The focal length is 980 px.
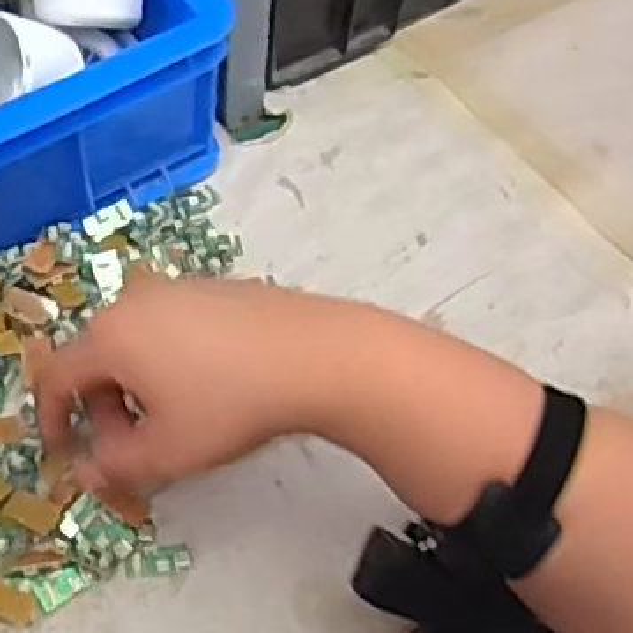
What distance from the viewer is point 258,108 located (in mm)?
634

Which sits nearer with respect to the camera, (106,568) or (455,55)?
(106,568)

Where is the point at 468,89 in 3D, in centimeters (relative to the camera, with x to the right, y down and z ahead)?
(10.2, -15.4, 68.0)

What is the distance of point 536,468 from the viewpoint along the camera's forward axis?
0.40 meters

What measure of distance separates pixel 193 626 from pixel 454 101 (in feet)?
1.28

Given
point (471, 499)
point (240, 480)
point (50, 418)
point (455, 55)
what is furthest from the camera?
point (455, 55)

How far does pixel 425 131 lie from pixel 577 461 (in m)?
0.31

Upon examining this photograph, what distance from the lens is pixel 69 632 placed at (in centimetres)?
45.3

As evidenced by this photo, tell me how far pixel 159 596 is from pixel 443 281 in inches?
9.72

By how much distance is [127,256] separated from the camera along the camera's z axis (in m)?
0.56

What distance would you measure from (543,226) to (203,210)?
210mm

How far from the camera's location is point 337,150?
632mm

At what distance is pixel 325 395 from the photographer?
389 mm

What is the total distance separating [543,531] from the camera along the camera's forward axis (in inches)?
15.61

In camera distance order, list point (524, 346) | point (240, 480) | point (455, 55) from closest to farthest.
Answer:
point (240, 480), point (524, 346), point (455, 55)

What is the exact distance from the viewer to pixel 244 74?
0.61 metres

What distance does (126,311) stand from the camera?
16.03 inches

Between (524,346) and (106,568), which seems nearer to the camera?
(106,568)

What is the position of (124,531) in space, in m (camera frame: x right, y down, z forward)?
(-0.095, 0.106, 0.476)

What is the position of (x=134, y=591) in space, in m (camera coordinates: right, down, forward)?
(-0.088, 0.133, 0.466)

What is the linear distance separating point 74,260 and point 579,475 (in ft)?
0.99

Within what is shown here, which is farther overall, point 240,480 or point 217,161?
point 217,161

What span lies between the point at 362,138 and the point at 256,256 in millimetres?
118
